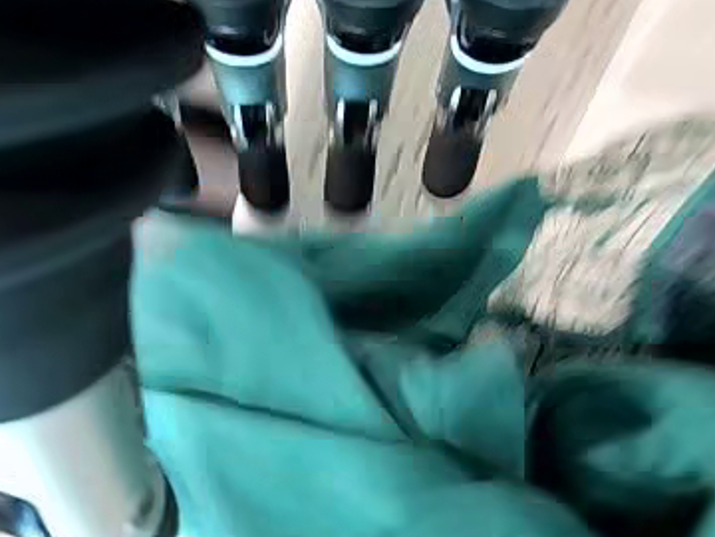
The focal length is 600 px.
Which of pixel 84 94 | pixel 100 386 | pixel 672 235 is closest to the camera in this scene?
pixel 84 94

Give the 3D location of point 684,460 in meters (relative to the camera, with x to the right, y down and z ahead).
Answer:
(0.059, 0.035, 0.109)

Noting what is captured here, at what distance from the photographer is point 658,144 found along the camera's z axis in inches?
6.45

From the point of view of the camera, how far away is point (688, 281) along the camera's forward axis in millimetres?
128

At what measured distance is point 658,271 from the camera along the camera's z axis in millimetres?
131

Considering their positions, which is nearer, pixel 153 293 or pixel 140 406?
pixel 140 406

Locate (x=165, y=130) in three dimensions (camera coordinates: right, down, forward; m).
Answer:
(-0.022, -0.016, 0.071)

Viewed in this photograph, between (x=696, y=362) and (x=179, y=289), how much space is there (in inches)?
4.50

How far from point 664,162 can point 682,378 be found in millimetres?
68

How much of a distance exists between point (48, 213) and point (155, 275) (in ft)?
0.279

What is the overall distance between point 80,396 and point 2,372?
0.011m

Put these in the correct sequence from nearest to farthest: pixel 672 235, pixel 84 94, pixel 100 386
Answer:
pixel 84 94 → pixel 100 386 → pixel 672 235

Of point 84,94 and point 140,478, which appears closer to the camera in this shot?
point 84,94

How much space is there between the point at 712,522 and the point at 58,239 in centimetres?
11.0

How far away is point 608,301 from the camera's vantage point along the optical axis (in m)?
0.163

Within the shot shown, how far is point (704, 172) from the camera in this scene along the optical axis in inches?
6.30

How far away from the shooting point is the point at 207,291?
0.458 ft

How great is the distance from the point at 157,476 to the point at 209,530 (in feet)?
0.097

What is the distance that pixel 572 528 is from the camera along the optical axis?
102 millimetres

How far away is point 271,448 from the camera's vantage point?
0.393ft

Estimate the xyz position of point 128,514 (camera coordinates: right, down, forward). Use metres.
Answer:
(-0.038, 0.041, 0.094)

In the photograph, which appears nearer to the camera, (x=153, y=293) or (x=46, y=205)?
(x=46, y=205)

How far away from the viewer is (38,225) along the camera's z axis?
0.059 meters
